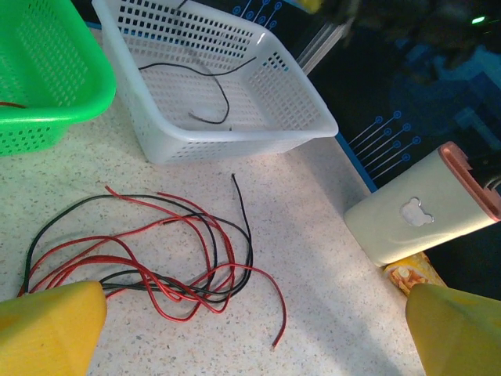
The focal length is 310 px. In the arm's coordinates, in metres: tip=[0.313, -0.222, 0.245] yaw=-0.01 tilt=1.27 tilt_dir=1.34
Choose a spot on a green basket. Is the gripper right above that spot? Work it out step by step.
Green basket: at (56, 72)
Going straight down, the gripper lands: below the image
Error right in the image ≈ -0.141 m
Error up in the image ≈ 0.275 m
Image right, in the arm's axes = (cos(yaw), sin(yaw)) = (cos(-0.01), sin(-0.01)) = (1.000, -0.010)
Image up, in the arm's axes = (-sin(yaw), cos(yaw)) = (0.010, 1.000)
Move = error right × image right + error up × image up = -0.141 × (1.000, -0.010) + 0.275 × (0.010, 1.000) = (-0.138, 0.276) m
New position = tip + move = (0.313, -0.222) + (-0.138, 0.276) = (0.175, 0.054) m
Length of the move = √((-0.138)² + 0.276²) = 0.309 m
Lined up (within 0.02 m)? 0.309 ≥ 0.02, so no
